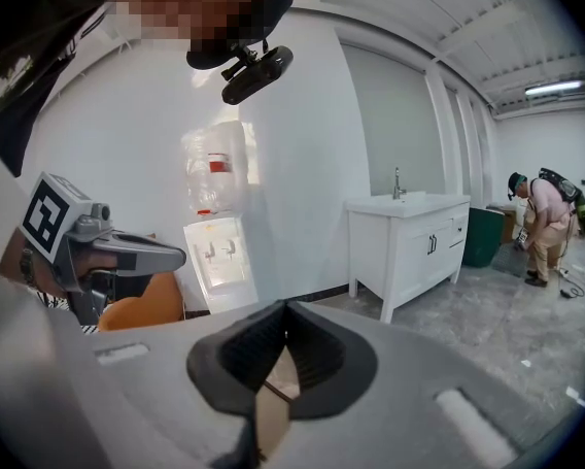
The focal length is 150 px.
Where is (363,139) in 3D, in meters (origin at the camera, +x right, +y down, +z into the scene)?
(0.568, -0.740, 1.054)

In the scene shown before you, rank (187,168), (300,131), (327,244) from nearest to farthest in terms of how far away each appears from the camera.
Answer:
(187,168)
(300,131)
(327,244)

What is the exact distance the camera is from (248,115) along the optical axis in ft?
2.83

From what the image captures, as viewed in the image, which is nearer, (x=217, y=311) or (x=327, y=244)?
(x=217, y=311)

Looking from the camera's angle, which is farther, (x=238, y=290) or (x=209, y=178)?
(x=238, y=290)

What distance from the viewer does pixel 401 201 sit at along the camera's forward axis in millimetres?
1077

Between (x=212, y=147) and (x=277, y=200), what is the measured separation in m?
0.53

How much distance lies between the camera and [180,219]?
3.063 ft

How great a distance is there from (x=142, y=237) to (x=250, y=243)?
923 millimetres

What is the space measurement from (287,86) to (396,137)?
116.9 centimetres

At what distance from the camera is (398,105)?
119.2 centimetres

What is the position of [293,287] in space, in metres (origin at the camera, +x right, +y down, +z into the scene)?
(0.006, 0.425, 1.229)

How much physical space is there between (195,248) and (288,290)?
793 mm

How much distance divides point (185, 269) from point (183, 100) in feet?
4.13

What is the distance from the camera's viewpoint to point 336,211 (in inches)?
44.95

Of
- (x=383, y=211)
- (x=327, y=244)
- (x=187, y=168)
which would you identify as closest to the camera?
(x=187, y=168)

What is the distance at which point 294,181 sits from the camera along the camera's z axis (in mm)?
1030

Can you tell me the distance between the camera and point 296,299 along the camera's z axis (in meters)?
1.26

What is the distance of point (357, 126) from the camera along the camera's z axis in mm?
1018

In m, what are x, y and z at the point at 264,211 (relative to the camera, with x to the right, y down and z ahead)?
(-0.193, -0.155, 1.040)

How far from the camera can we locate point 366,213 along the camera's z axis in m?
0.95

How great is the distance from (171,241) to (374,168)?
1.79m

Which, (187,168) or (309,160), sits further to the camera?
(309,160)
